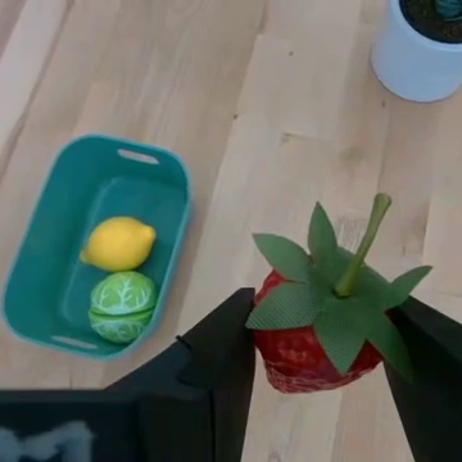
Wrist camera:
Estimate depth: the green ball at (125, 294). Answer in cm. 30.1 cm
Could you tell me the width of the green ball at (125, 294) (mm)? 43 mm
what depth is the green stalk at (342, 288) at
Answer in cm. 8.6 cm
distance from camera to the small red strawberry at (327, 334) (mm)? 82 mm
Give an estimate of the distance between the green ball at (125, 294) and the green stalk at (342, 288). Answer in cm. 25.0 cm
